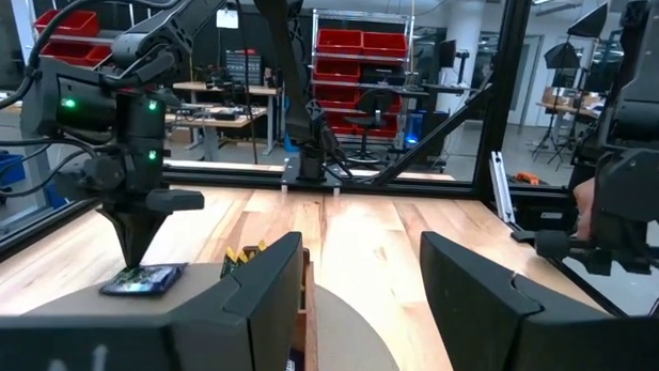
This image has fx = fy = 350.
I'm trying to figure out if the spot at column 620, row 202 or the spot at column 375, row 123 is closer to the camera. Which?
The spot at column 620, row 202
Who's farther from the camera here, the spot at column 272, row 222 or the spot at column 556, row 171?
The spot at column 556, row 171
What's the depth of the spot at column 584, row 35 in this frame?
155.6 inches
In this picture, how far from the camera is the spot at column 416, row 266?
18.1 inches
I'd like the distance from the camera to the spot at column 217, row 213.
23.1 inches
